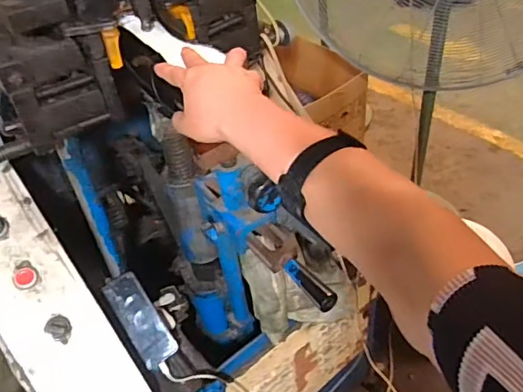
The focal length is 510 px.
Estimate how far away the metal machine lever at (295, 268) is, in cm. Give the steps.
Edge pixels: (258, 229), (333, 307)
Real size ≈ 13.6 cm
Size in pixels = √((333 - 258)² + (307 - 229)²) = 108 px
Distance = focal length · real size / size in pixels = 510 · 13.6 / 108 = 64.2 cm
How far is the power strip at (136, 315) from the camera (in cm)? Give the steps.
Edge pixels: (114, 277), (164, 362)
Real size ≈ 16.7 cm
Size in pixels = √((164 - 114)² + (362 - 277)²) = 99 px
Distance = focal length · real size / size in pixels = 510 · 16.7 / 99 = 86.0 cm
